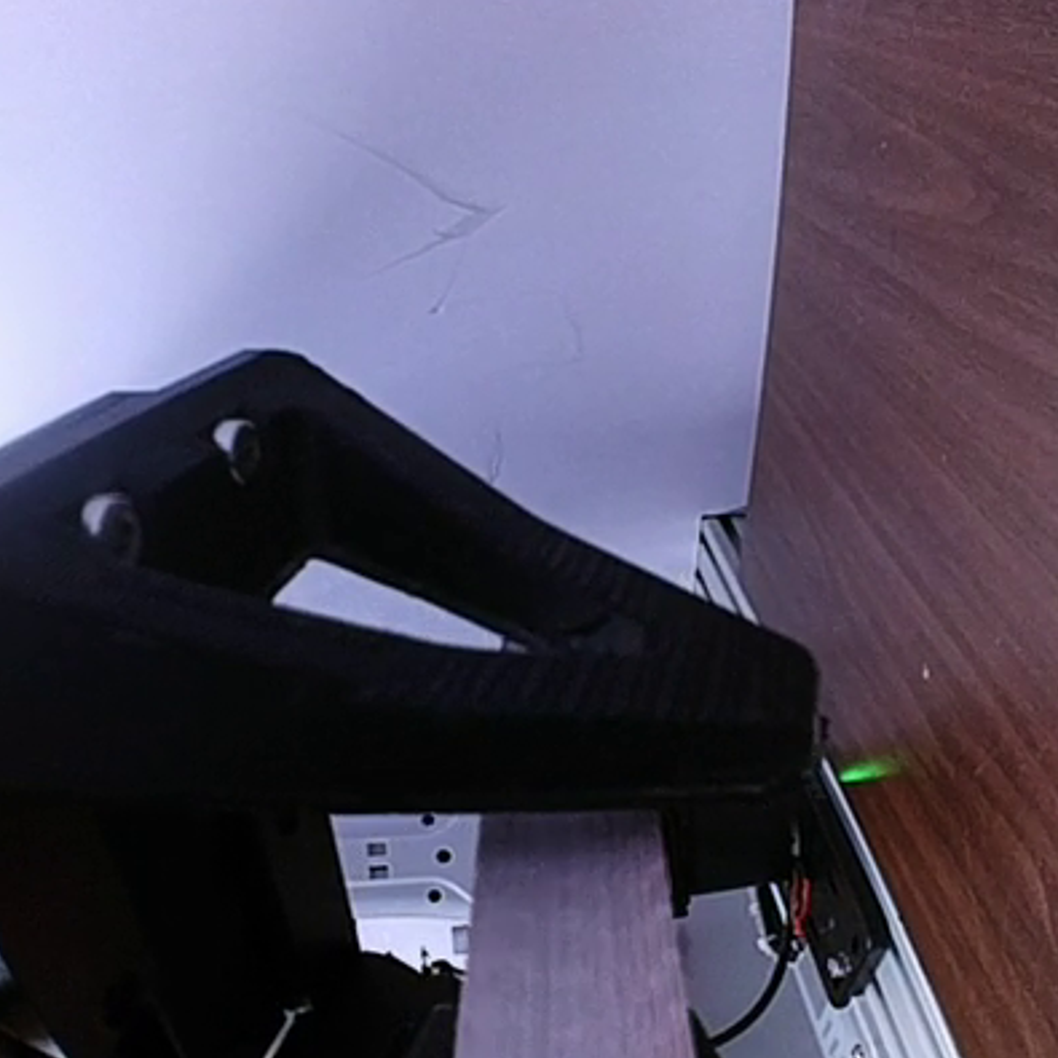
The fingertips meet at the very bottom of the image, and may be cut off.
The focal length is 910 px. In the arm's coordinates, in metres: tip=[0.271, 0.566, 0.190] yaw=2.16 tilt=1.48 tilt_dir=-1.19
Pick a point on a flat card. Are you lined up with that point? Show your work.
Flat card: pixel (574, 1029)
Where the gripper would land, going straight down: (561, 1052)
Offset right in the picture ~ 0.019 m
Offset up in the picture ~ 0.019 m
Picture right, in the arm's axes = (cos(yaw), sin(yaw)) = (cos(2.16), sin(2.16)) = (-0.556, 0.831)
Picture up, in the arm's axes = (-sin(yaw), cos(yaw)) = (-0.831, -0.556)
Move = offset right * picture right + offset up * picture up = 0.019 * (-0.556, 0.831) + 0.019 * (-0.831, -0.556) = (-0.026, 0.005) m
New position = tip + move = (0.271, 0.566) + (-0.026, 0.005) = (0.245, 0.571) m
Distance to move = sqrt((-0.026)**2 + 0.005**2) = 0.026 m
Lined up (within 0.02 m)? 0.026 >= 0.02, so no
